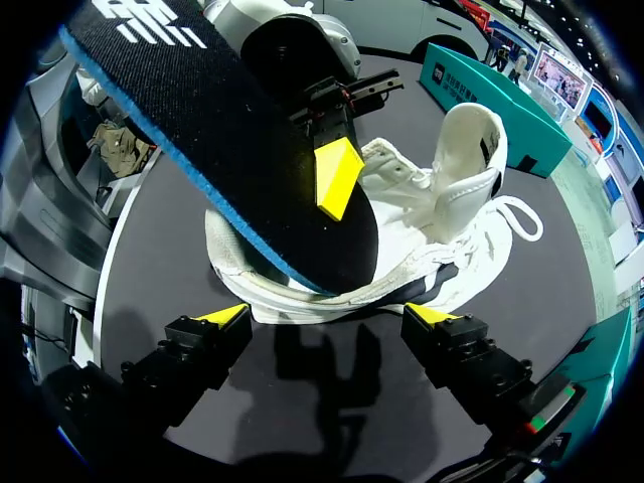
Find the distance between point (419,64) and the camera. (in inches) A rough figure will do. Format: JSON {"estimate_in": 24}
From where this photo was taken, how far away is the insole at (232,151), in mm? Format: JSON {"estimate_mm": 62}
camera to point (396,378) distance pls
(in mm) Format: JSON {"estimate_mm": 155}
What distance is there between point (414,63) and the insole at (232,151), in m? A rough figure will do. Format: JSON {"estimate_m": 0.91}
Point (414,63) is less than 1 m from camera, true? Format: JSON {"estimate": true}
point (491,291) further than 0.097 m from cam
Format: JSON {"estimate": true}
